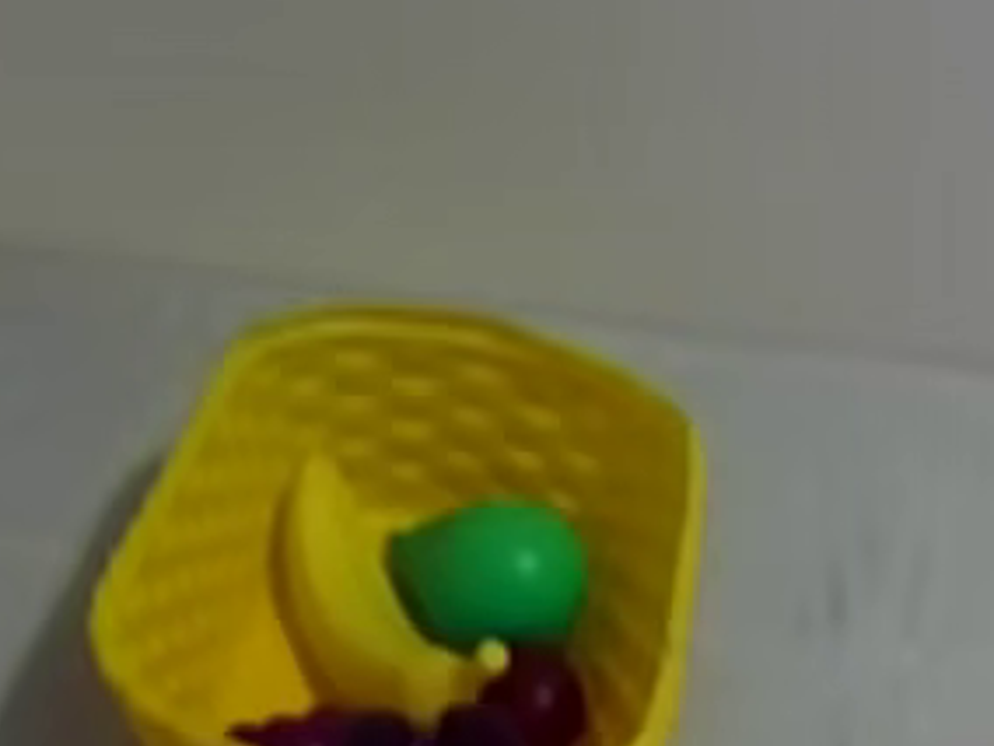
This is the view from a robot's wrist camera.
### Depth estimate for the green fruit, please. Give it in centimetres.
52 cm

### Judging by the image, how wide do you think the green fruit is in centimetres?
7 cm

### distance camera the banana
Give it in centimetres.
53 cm

